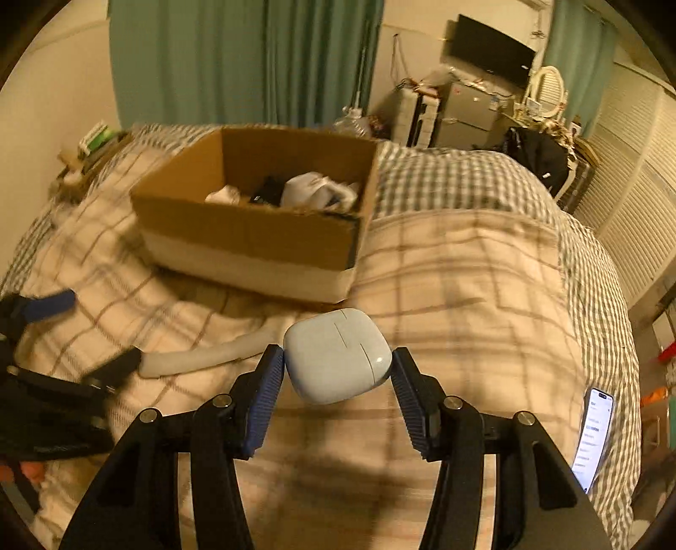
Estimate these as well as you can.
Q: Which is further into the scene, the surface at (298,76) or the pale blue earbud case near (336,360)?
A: The surface at (298,76).
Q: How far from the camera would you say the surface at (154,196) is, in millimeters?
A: 168 millimeters.
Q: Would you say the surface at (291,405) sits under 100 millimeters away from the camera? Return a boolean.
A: False
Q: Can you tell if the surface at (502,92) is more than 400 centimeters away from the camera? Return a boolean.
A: False
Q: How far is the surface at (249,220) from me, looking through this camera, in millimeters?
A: Somewhere near 172 millimeters.
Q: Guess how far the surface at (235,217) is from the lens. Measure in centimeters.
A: 17.1 centimeters from the camera.
